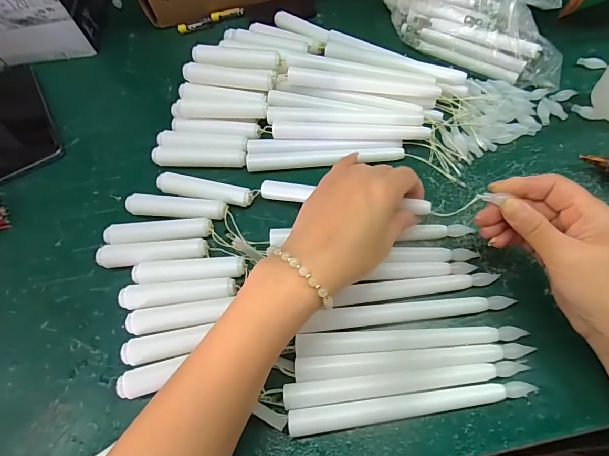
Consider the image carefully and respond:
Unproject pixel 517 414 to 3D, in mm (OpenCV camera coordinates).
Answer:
(149, 131, 250)

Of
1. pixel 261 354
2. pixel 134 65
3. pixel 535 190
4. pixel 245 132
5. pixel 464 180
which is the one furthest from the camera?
pixel 134 65

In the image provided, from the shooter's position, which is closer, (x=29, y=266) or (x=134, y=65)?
(x=29, y=266)

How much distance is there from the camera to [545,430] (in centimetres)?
24.5

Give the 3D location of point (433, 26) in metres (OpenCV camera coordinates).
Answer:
(0.141, -0.220, 0.398)

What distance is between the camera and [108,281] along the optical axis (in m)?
0.34

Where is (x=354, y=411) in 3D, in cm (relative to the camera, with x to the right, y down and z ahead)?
(3.6, 13.1, 26.6)

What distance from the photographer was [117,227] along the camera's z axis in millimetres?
341

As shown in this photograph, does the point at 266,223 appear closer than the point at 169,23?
Yes

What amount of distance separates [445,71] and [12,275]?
441 millimetres

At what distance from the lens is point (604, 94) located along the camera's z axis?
13.37 inches

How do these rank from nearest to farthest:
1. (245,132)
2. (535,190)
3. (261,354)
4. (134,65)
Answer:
(261,354) < (535,190) < (245,132) < (134,65)

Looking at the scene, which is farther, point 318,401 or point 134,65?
point 134,65

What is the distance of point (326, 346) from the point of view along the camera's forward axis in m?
0.28

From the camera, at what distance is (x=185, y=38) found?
0.47 metres

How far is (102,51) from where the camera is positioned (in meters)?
0.47

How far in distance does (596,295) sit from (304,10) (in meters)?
0.44

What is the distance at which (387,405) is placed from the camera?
0.27 m

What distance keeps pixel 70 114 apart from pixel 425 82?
372 mm

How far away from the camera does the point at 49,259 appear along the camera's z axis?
363mm

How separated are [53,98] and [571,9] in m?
0.58

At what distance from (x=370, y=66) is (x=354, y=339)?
0.26 m

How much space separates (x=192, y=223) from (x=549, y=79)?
1.248 ft
